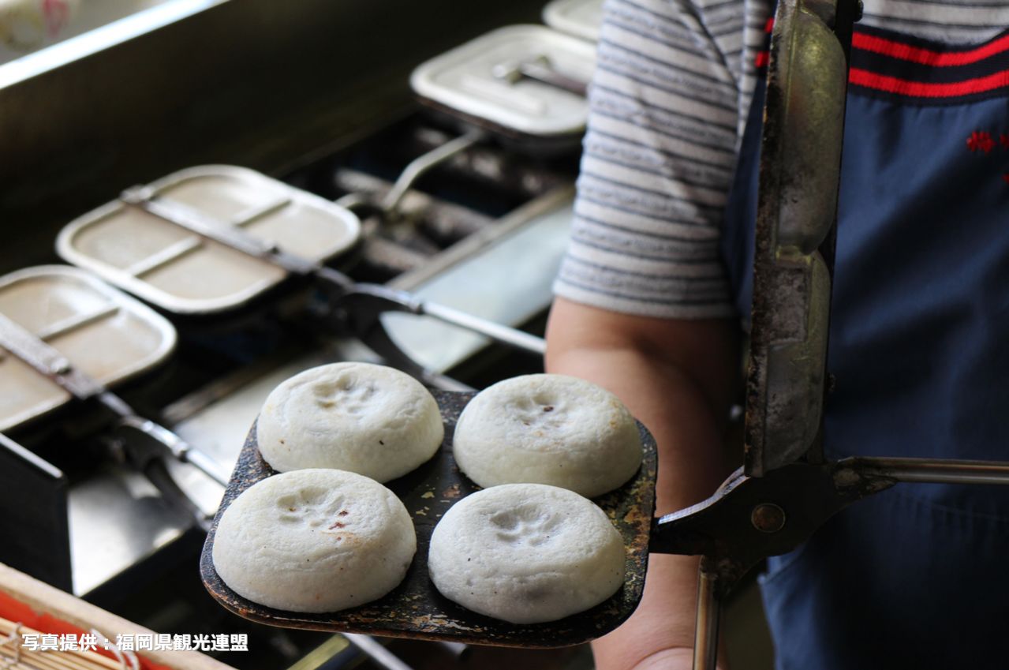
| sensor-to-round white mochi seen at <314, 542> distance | 59.2 centimetres. |
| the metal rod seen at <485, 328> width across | 0.8 centimetres. |
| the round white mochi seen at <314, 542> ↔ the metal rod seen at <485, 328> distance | 28.0 centimetres. |
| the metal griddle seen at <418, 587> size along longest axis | 16.5 centimetres. |
